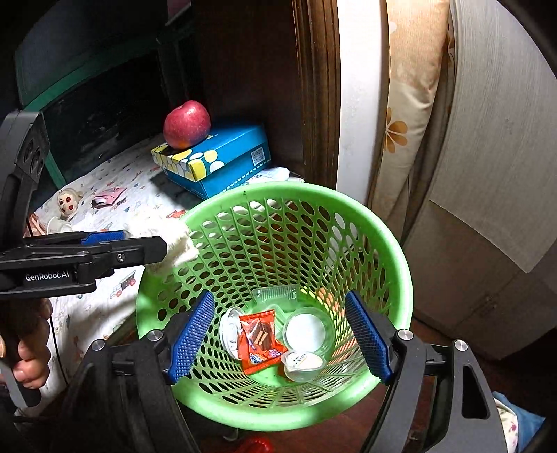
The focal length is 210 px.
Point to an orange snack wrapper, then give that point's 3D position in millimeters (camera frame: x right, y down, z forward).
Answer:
(259, 338), at (-26, 147, 286)

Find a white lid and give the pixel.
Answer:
(230, 333)

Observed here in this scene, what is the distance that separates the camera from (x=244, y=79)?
30.9cm

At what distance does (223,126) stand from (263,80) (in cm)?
13.2

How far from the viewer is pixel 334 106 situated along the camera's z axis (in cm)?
29.9

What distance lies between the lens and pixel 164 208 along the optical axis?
36.7 cm

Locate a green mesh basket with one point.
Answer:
(390,244)

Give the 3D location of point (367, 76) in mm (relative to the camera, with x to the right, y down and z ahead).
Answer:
(211, -377, 366)

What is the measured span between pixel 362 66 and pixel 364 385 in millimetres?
549

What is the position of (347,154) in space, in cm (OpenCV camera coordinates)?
(16.9, -19.9, 47.3)

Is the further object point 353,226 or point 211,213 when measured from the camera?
point 211,213

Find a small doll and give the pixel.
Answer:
[68,202]

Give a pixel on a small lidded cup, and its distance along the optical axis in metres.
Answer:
[301,362], 0.283 metres

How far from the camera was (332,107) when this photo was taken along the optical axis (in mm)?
299

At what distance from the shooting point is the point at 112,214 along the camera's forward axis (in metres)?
0.396

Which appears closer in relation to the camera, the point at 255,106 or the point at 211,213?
the point at 211,213

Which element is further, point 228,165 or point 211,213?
point 228,165

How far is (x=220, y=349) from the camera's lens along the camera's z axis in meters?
0.284

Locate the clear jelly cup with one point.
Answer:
[308,331]

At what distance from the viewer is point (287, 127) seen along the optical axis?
0.324m

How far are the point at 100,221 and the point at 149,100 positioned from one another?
0.598 meters

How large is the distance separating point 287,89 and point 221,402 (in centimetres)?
38.4

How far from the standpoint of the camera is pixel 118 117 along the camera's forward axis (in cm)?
57.9
